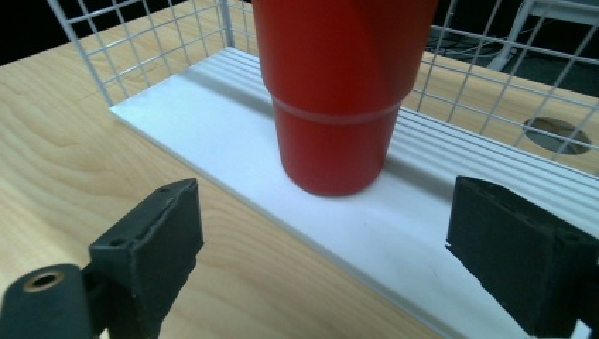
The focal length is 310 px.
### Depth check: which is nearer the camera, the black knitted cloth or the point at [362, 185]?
not in this picture

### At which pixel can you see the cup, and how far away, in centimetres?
[339, 91], 14 centimetres

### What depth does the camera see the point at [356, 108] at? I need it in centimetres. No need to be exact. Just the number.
15

